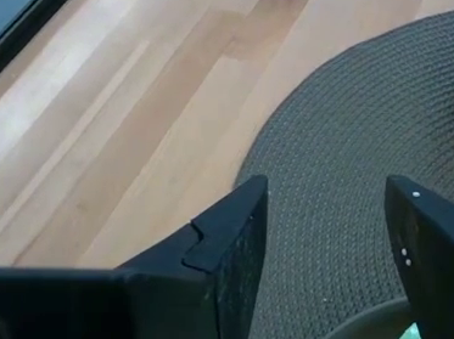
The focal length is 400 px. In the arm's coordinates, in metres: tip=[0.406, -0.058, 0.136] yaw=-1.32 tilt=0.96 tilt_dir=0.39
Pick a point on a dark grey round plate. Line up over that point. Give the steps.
Dark grey round plate: pixel (380, 323)
Where the gripper would land: (346, 295)
Gap right in the picture ≈ 0.017 m
Gap up in the picture ≈ -0.016 m
Picture right, in the arm's axes = (cos(yaw), sin(yaw)) = (cos(-1.32), sin(-1.32)) = (0.248, -0.969)
Picture up, in the arm's axes = (-sin(yaw), cos(yaw)) = (0.969, 0.248)
Move = gap right × picture right + gap up × picture up = 0.017 × (0.248, -0.969) + (-0.016) × (0.969, 0.248) = (-0.011, -0.020) m
Target = tip + move = (0.406, -0.058) + (-0.011, -0.020) = (0.395, -0.078) m
Distance to move = √((-0.011)² + (-0.020)²) = 0.023 m
Lined up already (within 0.02 m)? 0.023 ≥ 0.02, so no
